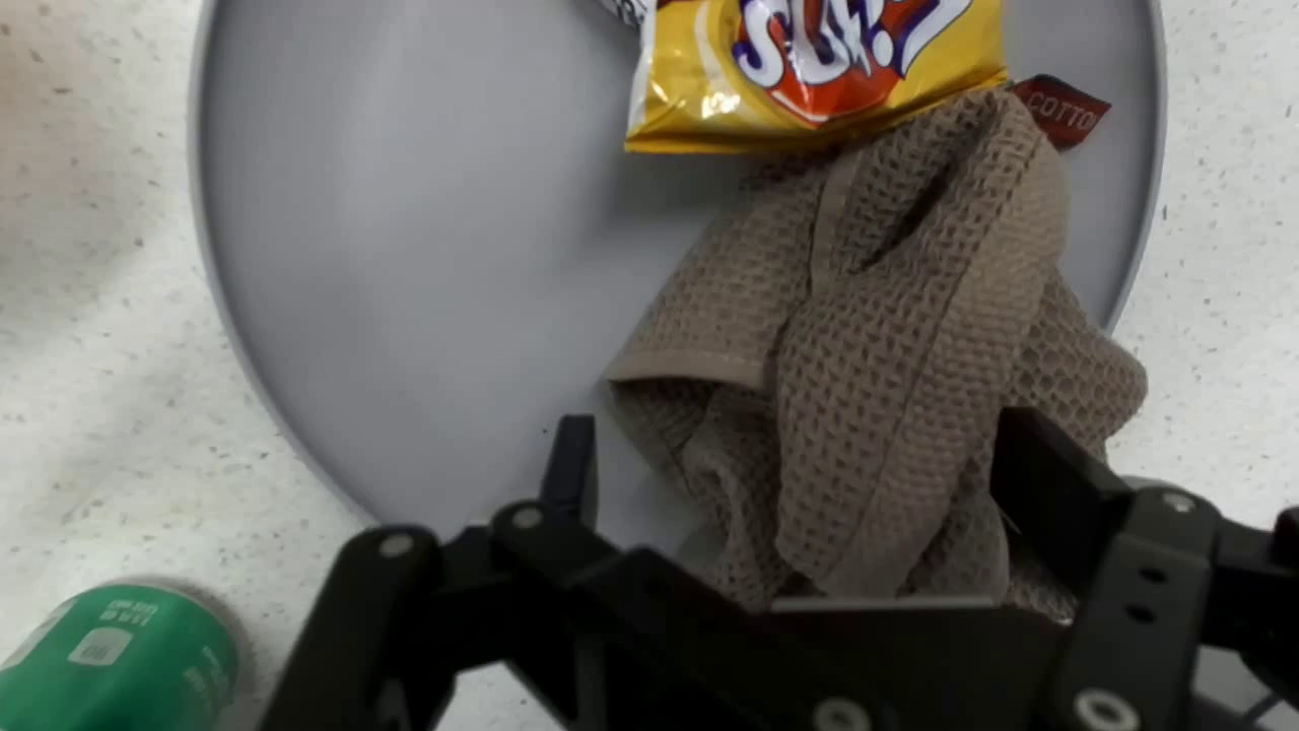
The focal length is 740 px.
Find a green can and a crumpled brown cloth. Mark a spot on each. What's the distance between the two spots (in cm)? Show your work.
Green can: pixel (123, 661), depth ≈ 19.7 cm
Crumpled brown cloth: pixel (884, 355), depth ≈ 16.4 cm
Offset across the image ≈ 20.8 cm
Depth offset = 19.7 − 16.4 = 3.3 cm
Straight-line distance = √(offset across the image² + depth offset²) = √(20.8² + 3.3²) = 21.1 cm
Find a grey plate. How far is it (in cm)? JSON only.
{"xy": [406, 253], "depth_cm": 20.5}
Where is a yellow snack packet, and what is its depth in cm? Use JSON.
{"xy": [822, 72], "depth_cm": 16.4}
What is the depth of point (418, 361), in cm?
21.5
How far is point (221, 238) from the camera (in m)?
0.186
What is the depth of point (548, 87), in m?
0.196
